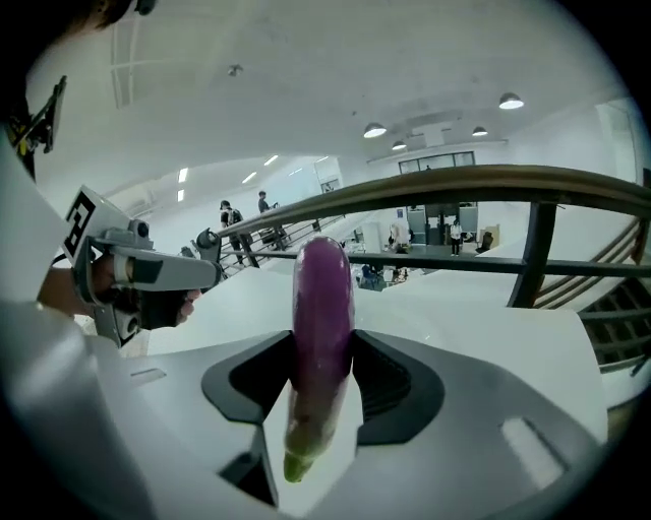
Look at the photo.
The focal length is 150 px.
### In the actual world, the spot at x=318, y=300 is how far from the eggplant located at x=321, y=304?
~3mm

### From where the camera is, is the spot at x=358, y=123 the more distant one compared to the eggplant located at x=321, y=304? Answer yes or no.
yes

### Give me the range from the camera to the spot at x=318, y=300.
~98mm

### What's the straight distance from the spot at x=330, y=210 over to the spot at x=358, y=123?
~4924mm

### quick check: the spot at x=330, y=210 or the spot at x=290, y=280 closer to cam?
the spot at x=330, y=210

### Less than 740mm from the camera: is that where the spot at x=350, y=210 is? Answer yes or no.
yes

